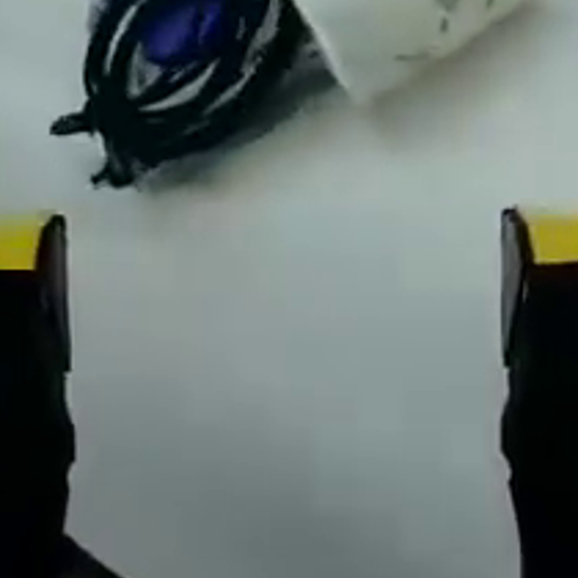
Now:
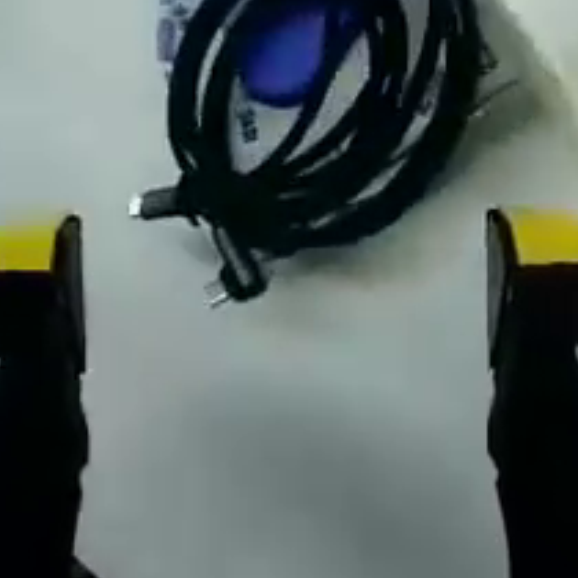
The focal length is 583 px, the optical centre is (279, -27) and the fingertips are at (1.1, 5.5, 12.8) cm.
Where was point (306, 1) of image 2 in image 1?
out of view
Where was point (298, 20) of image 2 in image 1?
[185, 7]
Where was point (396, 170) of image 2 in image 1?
[228, 103]
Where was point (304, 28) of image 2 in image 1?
[188, 13]
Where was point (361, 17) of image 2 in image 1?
[225, 3]
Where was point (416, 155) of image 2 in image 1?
[242, 97]
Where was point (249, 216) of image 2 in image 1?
[130, 134]
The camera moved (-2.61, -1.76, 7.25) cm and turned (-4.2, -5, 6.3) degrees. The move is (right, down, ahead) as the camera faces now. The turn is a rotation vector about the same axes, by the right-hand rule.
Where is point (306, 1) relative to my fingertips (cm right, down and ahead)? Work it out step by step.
Same point in image 1: out of view, so can't triangulate
Depth ≈ 20.6 cm
Right of the camera = (x - centre x) · depth / focal length = (306 - 279) · 20.6 / 583 = 1.0 cm
Down from the camera = (y - centre y) · depth / focal length = (1 - (-27)) · 20.6 / 583 = 1.0 cm
From the fingertips = (right, down, depth) - fingertips = (1.0, 1.0, 20.6) - (1.1, 5.5, 12.8) = (-0.1, -4.5, 7.8) cm
Between the fingers? no
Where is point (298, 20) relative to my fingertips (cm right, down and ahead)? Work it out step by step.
Same point in image 1: (185, 7)
Lens distortion: small
Without the rotation = (185, 7) rotated by (4.2, 5, -6.3) degrees = (239, -29)
Disparity in x = 239 - 298 = -59 px
Pixels from centre = 239 - 279 = -40 px
Depth = (focal length · move right - pixels from centre · move ahead) / disparity = (583 · (-2.61) - (-40) · 7.25) / (-59) = (-1521.63 - (-290)) / (-59) = -1231.63 / (-59) = 20.9 cm
Right of the camera = (x - centre x) · depth / focal length = (298 - 279) · 20.9 / 583 = 0.7 cm
Down from the camera = (y - centre y) · depth / focal length = (20 - (-27)) · 20.9 / 583 = 1.7 cm
From the fingertips = (right, down, depth) - fingertips = (0.7, 1.7, 20.9) - (1.1, 5.5, 12.8) = (-0.4, -3.8, 8.1) cm
Between the fingers? no
